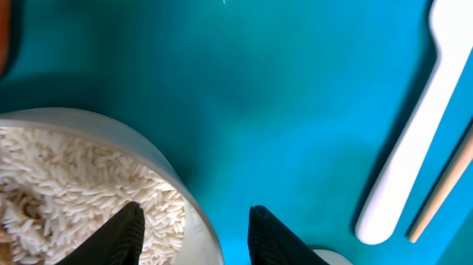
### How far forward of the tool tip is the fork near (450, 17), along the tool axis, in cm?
5.0 cm

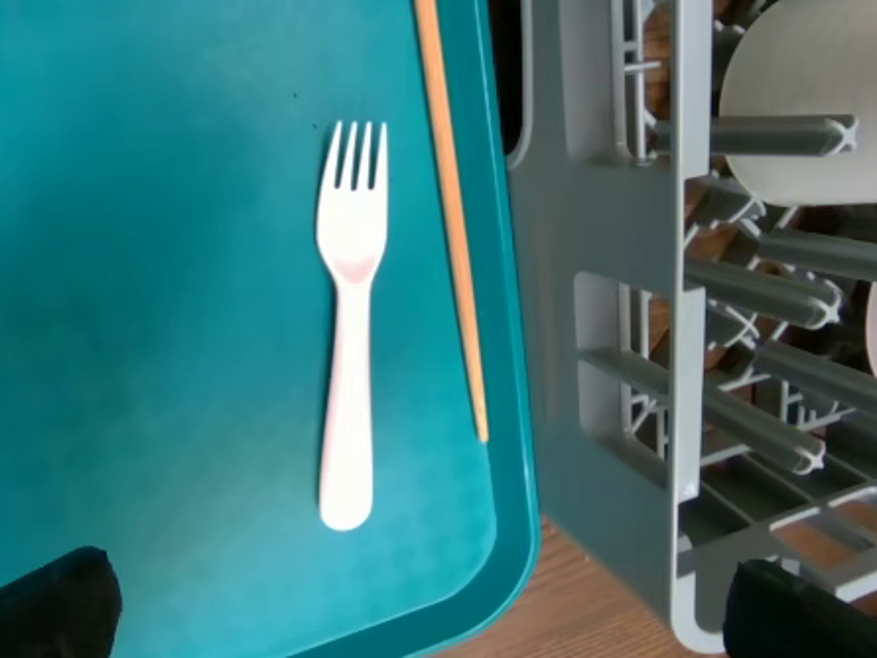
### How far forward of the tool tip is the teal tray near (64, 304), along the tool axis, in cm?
12.7 cm

